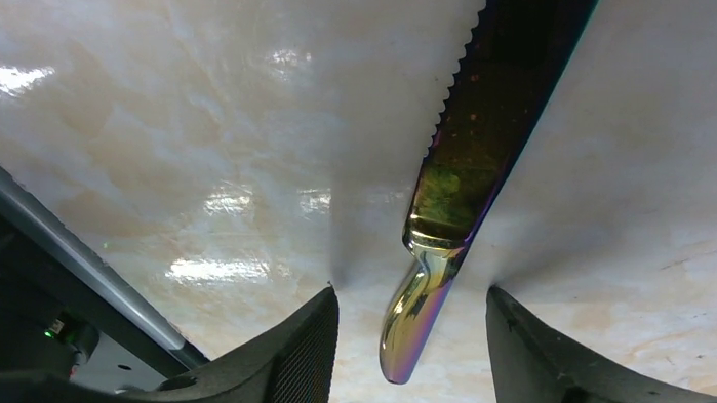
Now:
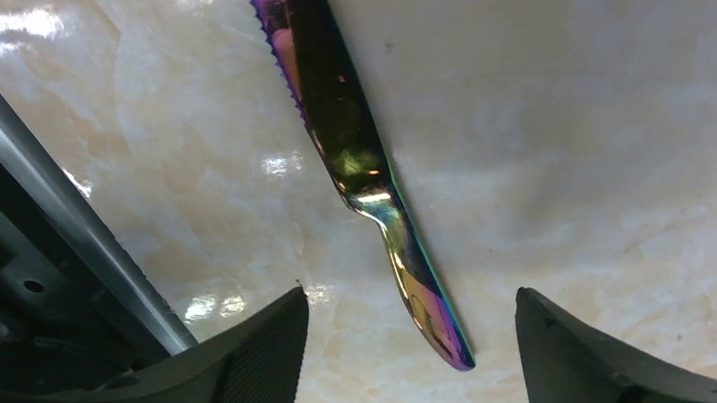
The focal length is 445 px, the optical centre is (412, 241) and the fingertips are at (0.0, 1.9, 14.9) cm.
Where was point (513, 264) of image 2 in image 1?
[518, 265]
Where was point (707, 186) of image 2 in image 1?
out of view
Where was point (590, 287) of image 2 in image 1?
[609, 298]
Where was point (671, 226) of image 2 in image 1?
out of view
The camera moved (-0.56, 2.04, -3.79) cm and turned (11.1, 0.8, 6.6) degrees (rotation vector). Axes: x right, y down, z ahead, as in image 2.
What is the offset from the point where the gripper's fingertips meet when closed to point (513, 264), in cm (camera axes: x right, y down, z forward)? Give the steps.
Same point in image 1: (518, 265)
Lens distortion: small
With the camera's turn undone = (518, 265) rotated by (-11.1, -0.8, -6.6) degrees = (521, 341)
Disparity in y = 341 - 264 = 77 px
Pixels from centre = 341 - 241 = 100 px
Depth = (focal length · move down - pixels from centre · move ahead) / disparity = (445 · 2.04 - 100 · (-3.79)) / 77 = (907.8 - (-379)) / 77 = 1286.8 / 77 = 16.7 cm
Right of the camera = (x - centre x) · depth / focal length = (513 - 412) · 16.7 / 445 = 3.8 cm
Down from the camera = (y - centre y) · depth / focal length = (264 - 241) · 16.7 / 445 = 0.9 cm
Offset = (right, down, depth) - fingertips = (3.8, 0.9, 16.7) - (0.0, 1.9, 14.9) = (3.8, -1.0, 1.8) cm
Between the fingers? no
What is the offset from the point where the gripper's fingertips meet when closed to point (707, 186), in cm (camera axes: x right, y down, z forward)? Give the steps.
Same point in image 1: out of view, so can't triangulate
Depth ≈ 14.6 cm
Right of the camera ≈ 9.8 cm
Down from the camera ≈ -1.9 cm
Offset = (right, down, depth) - fingertips = (9.8, -1.9, 14.6) - (0.0, 1.9, 14.9) = (9.8, -3.8, -0.3) cm
Between the fingers? no
